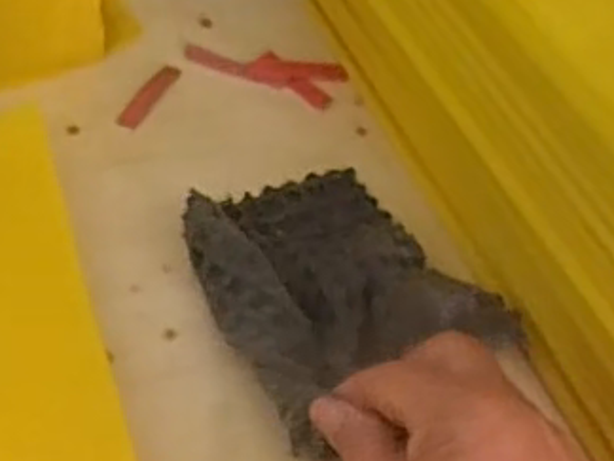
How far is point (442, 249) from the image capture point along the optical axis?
0.472m

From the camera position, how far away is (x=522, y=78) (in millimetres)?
365

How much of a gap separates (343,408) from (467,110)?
12.2 centimetres

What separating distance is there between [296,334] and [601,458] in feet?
0.410

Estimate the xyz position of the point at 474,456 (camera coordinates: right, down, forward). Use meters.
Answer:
(0.050, 0.068, 0.320)

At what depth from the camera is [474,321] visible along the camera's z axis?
426 millimetres

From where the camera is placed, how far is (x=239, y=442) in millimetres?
398

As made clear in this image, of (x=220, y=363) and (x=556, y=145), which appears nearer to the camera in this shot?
(x=556, y=145)

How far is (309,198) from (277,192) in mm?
15

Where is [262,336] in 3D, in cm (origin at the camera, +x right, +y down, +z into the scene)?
(-1.8, 4.2, 41.2)

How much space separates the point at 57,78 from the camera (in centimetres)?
51.5

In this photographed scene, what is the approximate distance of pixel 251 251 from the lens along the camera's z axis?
16.63 inches

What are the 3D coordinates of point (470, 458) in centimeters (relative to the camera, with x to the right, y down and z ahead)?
(4.9, 6.8, 31.9)

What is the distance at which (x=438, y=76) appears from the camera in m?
0.422

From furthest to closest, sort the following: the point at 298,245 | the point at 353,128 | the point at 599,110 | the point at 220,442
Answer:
the point at 353,128
the point at 298,245
the point at 220,442
the point at 599,110

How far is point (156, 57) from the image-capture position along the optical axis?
53.4 cm

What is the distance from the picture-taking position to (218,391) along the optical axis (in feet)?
1.352

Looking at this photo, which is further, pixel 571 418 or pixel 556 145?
pixel 571 418

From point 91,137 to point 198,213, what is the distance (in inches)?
3.66

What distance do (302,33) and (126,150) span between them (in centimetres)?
12.1

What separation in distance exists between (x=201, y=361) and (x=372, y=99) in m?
0.167

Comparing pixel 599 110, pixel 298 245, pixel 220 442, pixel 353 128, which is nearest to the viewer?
pixel 599 110

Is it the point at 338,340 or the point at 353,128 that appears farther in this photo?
the point at 353,128
